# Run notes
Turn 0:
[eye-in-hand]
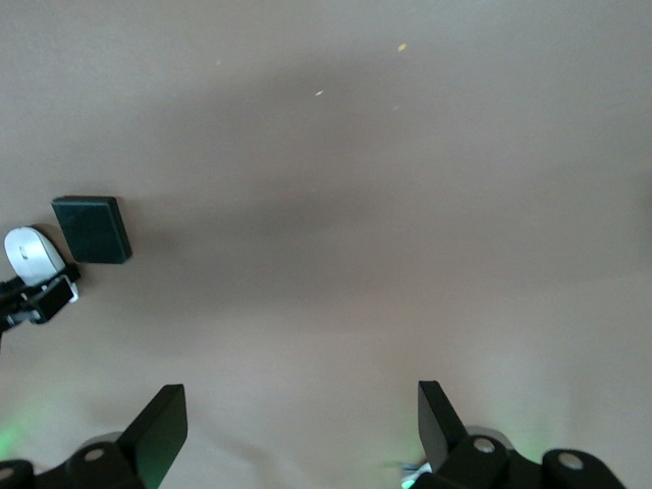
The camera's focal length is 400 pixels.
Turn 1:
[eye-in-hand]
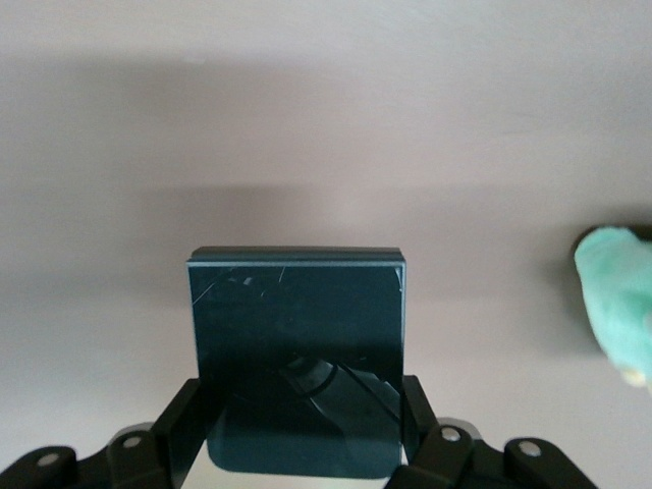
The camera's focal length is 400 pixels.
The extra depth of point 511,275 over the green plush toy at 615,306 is 49 mm.
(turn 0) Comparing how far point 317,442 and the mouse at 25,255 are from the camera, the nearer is the mouse at 25,255.
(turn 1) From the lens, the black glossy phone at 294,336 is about 132 mm away.
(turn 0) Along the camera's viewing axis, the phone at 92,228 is 452 mm out.
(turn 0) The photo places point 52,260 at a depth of 493 mm.
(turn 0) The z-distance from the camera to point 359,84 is 356 mm.
